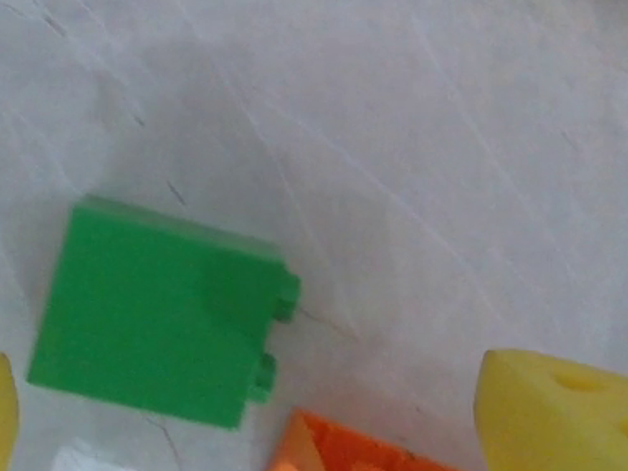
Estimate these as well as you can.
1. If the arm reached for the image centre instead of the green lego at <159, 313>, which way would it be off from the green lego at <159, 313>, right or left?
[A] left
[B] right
B
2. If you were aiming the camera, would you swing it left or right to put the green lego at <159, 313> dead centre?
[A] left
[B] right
A
